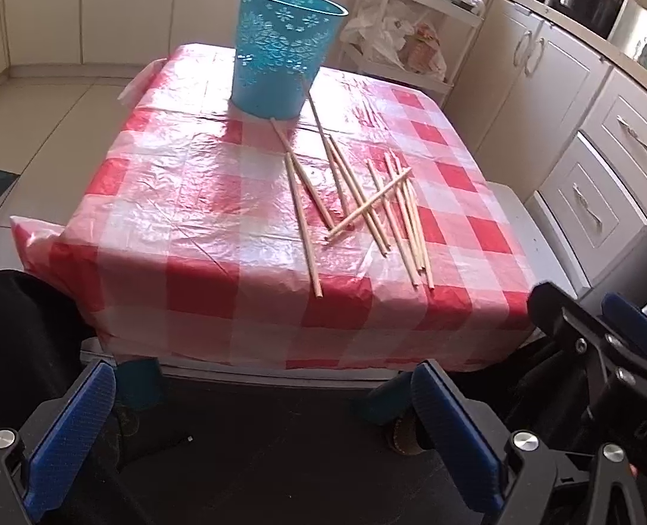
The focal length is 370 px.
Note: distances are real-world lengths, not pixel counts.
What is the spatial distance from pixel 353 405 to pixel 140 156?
58.8cm

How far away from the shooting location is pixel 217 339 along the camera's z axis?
297mm

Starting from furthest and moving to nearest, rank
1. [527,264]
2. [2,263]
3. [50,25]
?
[50,25], [2,263], [527,264]

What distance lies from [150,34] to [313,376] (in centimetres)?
126.5

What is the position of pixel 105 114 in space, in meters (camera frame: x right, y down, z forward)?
(-0.717, -0.509, 1.002)

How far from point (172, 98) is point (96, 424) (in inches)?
16.92

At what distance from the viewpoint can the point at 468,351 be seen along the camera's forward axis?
38.0cm

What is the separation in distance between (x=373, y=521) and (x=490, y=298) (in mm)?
490

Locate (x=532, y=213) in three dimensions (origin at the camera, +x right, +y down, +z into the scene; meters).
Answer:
(0.599, -0.134, 0.913)

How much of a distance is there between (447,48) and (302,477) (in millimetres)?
1366

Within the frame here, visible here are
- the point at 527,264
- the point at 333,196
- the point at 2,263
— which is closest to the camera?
the point at 333,196

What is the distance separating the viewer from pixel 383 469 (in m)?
0.627

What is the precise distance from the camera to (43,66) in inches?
39.56

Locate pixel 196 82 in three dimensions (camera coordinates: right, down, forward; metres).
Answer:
(-0.171, -0.255, 0.449)

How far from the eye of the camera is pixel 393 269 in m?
0.331

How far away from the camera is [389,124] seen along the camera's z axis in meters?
0.536

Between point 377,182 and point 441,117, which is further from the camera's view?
point 441,117

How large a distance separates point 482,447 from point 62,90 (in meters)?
1.554

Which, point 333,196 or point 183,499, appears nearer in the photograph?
point 333,196

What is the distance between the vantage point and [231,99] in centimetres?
43.9

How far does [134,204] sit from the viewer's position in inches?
10.90

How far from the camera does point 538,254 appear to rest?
773 millimetres

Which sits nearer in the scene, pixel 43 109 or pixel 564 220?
pixel 564 220
